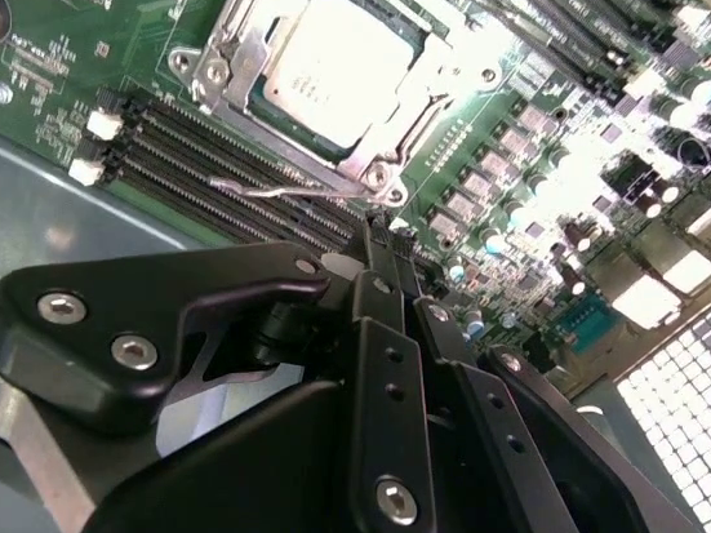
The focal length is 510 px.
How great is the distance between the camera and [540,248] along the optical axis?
8.80 inches

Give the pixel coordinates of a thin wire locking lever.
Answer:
[267, 192]

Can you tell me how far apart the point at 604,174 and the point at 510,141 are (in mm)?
46

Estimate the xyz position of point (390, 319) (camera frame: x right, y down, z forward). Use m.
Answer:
(0.008, 0.012, 0.112)

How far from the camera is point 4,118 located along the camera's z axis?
0.19m

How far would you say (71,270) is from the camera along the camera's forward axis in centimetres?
7.9

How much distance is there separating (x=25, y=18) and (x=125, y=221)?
77mm

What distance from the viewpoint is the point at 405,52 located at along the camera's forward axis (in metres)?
0.17

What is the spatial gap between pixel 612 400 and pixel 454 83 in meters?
0.14

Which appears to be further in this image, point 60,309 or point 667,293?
point 667,293

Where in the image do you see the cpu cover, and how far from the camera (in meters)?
(418, 98), 0.183 meters

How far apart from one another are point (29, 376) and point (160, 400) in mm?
18

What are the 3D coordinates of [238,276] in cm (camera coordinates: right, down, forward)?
(-2.3, 0.2, 9.9)

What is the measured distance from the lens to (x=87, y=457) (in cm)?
6.5

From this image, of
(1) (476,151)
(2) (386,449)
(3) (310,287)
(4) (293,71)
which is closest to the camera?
(2) (386,449)

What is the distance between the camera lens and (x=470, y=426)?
3.47 inches

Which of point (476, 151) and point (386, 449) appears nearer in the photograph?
point (386, 449)

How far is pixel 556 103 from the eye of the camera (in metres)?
0.19

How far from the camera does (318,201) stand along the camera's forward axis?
0.21 metres
